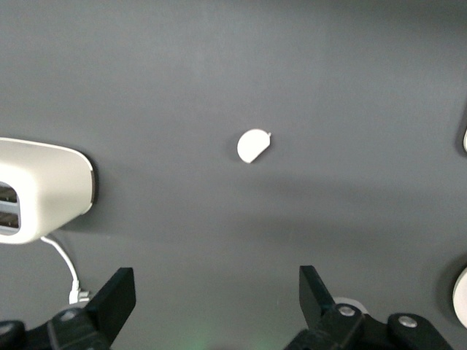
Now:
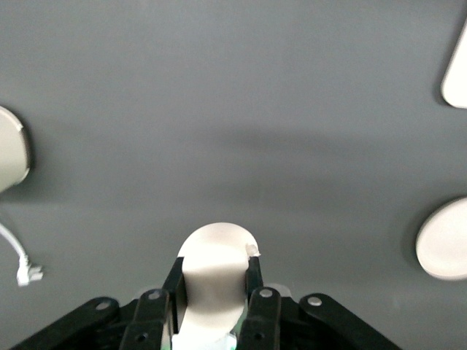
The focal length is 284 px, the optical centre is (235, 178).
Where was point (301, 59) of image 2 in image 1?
[327, 116]
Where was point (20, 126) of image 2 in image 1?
[91, 168]
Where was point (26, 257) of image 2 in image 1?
[78, 281]
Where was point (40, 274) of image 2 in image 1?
[87, 299]
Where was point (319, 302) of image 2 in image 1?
on the gripper
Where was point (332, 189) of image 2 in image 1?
[359, 233]
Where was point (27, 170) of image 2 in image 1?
[90, 204]
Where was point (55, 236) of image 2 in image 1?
[104, 264]
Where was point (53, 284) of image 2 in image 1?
hidden
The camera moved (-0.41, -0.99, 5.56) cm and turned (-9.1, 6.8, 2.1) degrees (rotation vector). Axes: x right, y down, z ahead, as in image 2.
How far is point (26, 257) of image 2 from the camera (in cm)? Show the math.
Same point in image 1: (78, 281)
Lens distortion: small
Corrected for the turn = (78, 281) rotated by (9.1, -6.8, -2.1) degrees = (43, 244)
Parallax in x = 43 - 26 = 17 px
Pixels from centre = 43 - 235 = -192 px
Depth = (focal length * move right - pixels from centre * move ahead) / parallax = (284 * (-0.41) - (-192) * 5.56) / 17 = (-116.44 - (-1067.52)) / 17 = 951.08 / 17 = 55.9 cm
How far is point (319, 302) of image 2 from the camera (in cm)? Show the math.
Same point in image 1: it moves with the camera, so can't triangulate
Depth by eye ~ 10.8 cm
